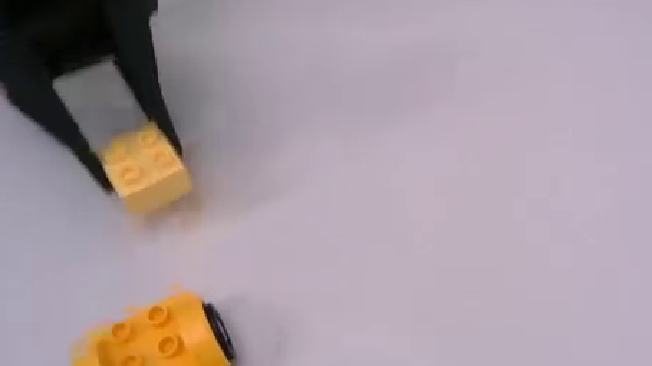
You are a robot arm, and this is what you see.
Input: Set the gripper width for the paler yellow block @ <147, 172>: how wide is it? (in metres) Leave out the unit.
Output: 0.031
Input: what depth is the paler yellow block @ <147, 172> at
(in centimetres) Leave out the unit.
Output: 26.5
